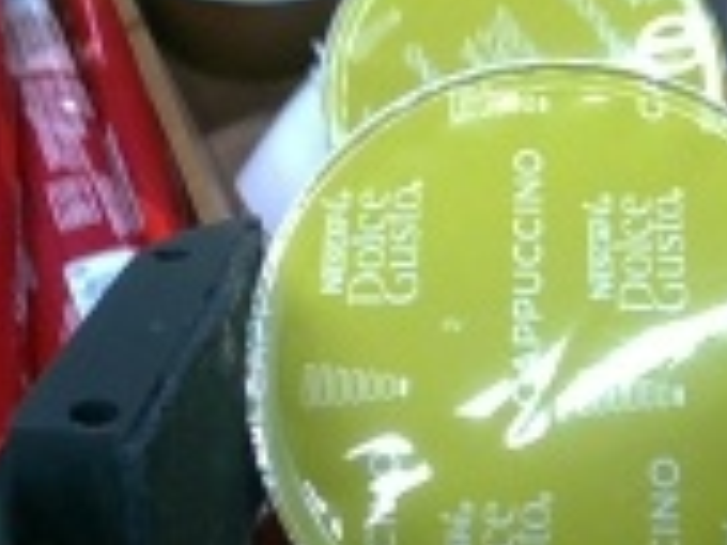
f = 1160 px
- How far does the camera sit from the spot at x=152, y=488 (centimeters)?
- 7.2 cm.
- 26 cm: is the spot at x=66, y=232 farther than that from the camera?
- Nope.
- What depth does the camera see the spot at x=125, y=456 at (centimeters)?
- 7.0 cm.
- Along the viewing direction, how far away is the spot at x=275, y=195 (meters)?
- 0.191 m.
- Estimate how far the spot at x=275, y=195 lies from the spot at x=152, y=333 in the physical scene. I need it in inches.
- 4.3 in.
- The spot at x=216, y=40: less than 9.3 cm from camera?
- Nope.
